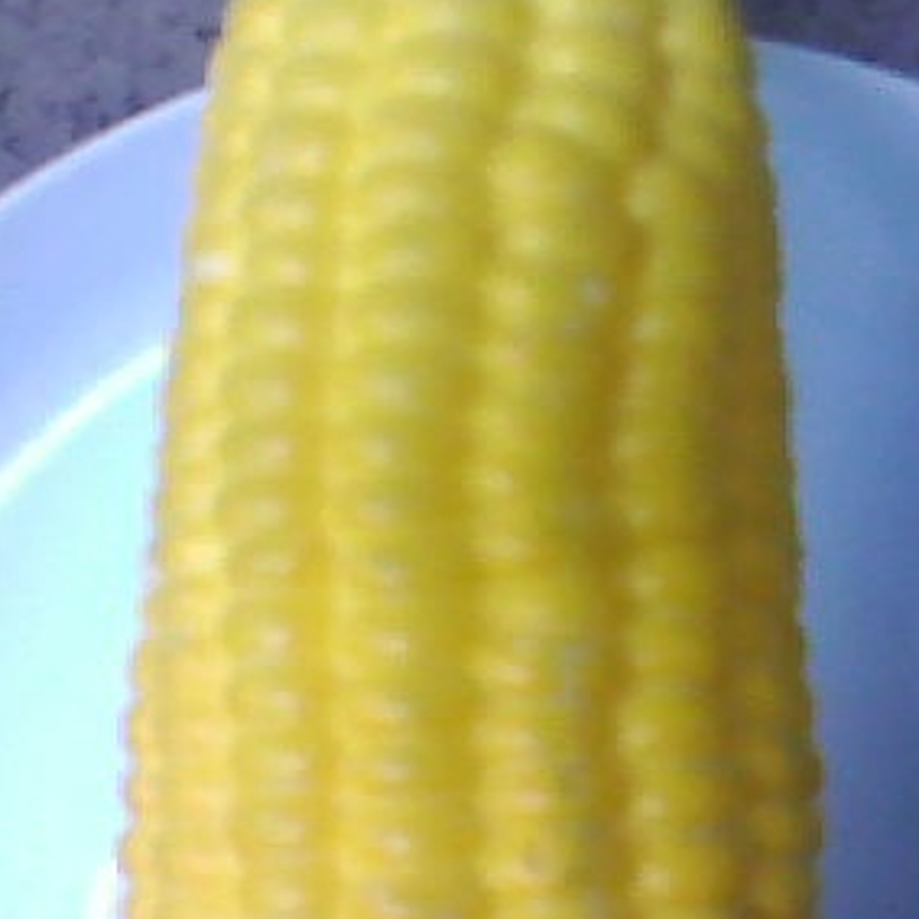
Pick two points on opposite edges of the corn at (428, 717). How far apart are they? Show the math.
Actual span ≈ 4.2 cm
Endpoints: (132, 719), (811, 716)
Span in pixels = √((811 − 132)² + (719 − 716)²) = 679 px
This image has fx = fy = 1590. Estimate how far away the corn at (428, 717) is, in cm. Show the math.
Distance = focal length × actual span / span in pixels = 1590 × 4.2 / 679 = 9.8 cm
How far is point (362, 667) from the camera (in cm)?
9.1
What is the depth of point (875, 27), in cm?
15.6
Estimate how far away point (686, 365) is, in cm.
9.8
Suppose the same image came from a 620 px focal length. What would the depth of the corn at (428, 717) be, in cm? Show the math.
Distance = focal length × actual span / span in pixels = 620 × 4.2 / 679 = 3.8 cm
